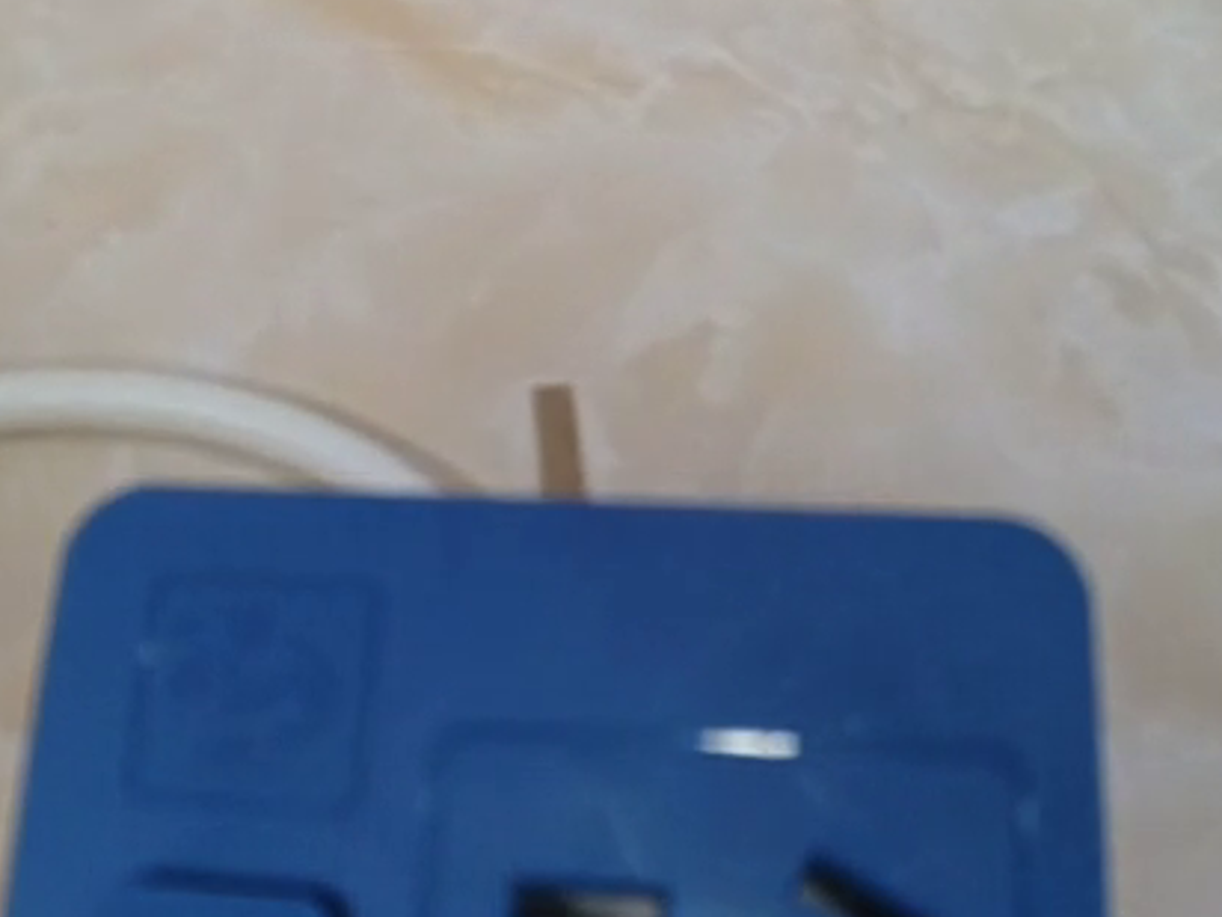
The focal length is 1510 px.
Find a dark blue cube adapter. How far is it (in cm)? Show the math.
Location: (476, 844)
Opposite edges: (19, 839), (1101, 839)
Size in pixels = 1101 − 19 = 1082 px
Real size ≈ 5.6 cm
Depth = focal length × real size / size in pixels = 1510 × 5.6 / 1082 = 7.8 cm
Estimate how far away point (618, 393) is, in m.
0.191
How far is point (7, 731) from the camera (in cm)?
16.8
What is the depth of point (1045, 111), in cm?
21.6
